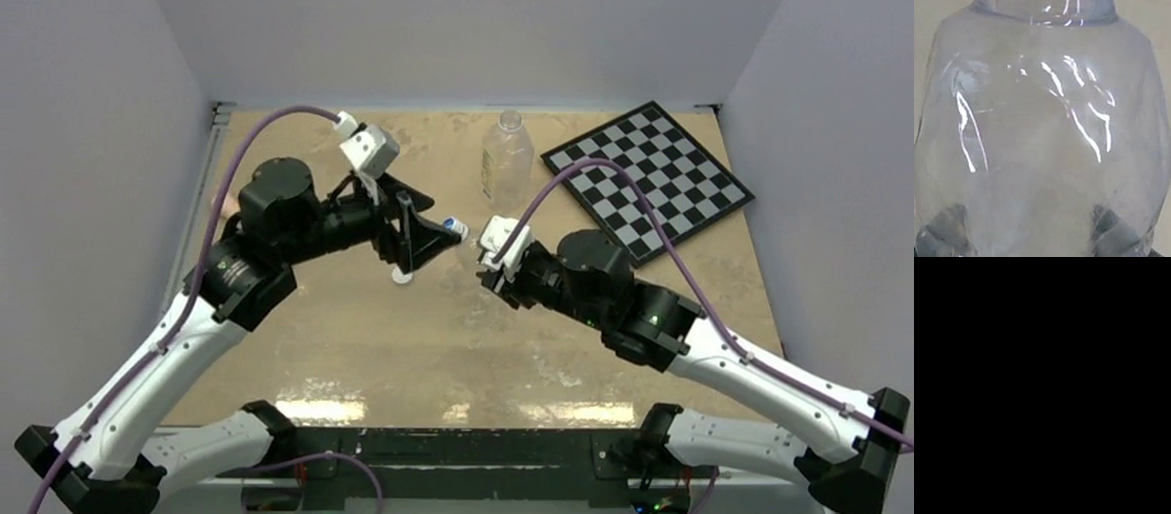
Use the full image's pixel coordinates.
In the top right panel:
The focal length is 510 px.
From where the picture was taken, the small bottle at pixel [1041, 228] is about 8.0 centimeters away.
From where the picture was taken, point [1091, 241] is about 8.2 centimeters away.
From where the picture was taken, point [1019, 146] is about 8.1 centimeters away.
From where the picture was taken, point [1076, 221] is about 8.1 centimeters away.
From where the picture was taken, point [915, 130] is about 41.1 centimeters away.
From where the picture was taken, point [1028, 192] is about 8.0 centimeters away.
